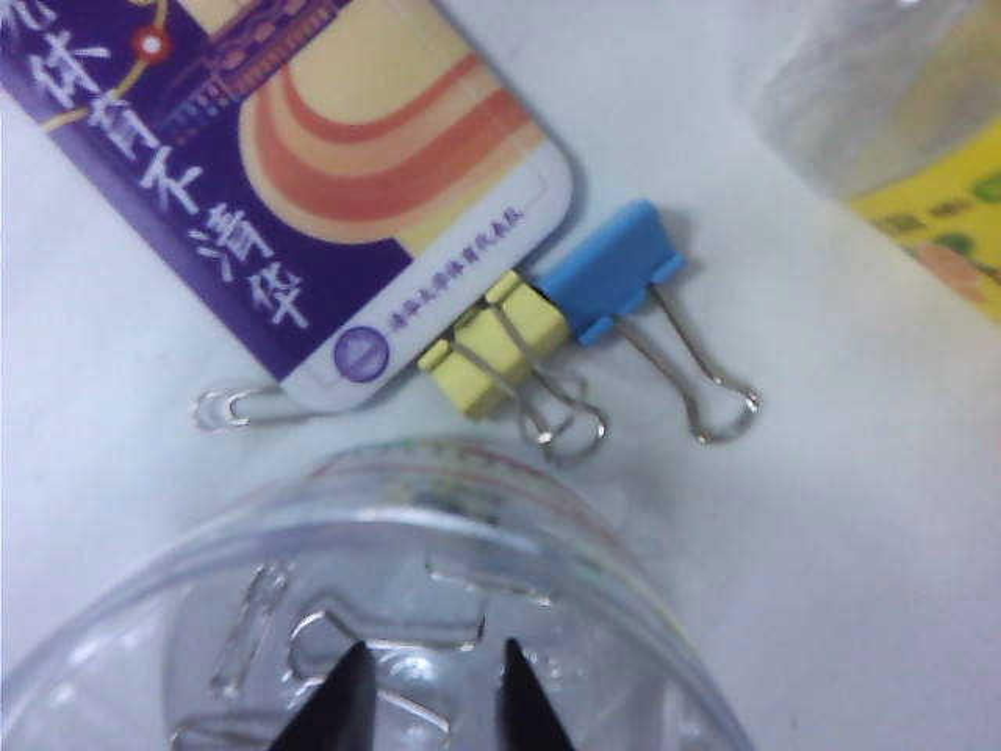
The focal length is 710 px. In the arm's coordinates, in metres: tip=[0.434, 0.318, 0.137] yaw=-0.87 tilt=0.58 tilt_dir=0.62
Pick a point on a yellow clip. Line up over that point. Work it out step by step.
Yellow clip: pixel (466, 384)
Where the gripper would land: (454, 568)
Error right in the picture ≈ 0.001 m
Error up in the picture ≈ 0.036 m
Picture right, in the arm's axes = (cos(yaw), sin(yaw)) = (cos(-0.87), sin(-0.87)) = (0.645, -0.764)
Picture up, in the arm's axes = (-sin(yaw), cos(yaw)) = (0.764, 0.645)
Move = error right · picture right + error up · picture up = 0.001 · (0.645, -0.764) + 0.036 · (0.764, 0.645) = (0.028, 0.022) m
Target = tip + move = (0.434, 0.318) + (0.028, 0.022) = (0.462, 0.340) m
Length of the move = √(0.028² + 0.022²) = 0.036 m
Lined up to begin with (within 0.02 m)? 0.036 ≥ 0.02, so no
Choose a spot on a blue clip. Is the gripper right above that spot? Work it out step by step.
Blue clip: pixel (602, 282)
Where the gripper would land: (454, 568)
Error right in the picture ≈ 0.027 m
Error up in the picture ≈ 0.056 m
Picture right, in the arm's axes = (cos(yaw), sin(yaw)) = (cos(-0.87), sin(-0.87)) = (0.645, -0.764)
Picture up, in the arm's axes = (-sin(yaw), cos(yaw)) = (0.764, 0.645)
Move = error right · picture right + error up · picture up = 0.027 · (0.645, -0.764) + 0.056 · (0.764, 0.645) = (0.060, 0.015) m
Target = tip + move = (0.434, 0.318) + (0.060, 0.015) = (0.494, 0.333) m
Length of the move = √(0.060² + 0.015²) = 0.062 m
Lined up (within 0.02 m)? 0.062 ≥ 0.02, so no
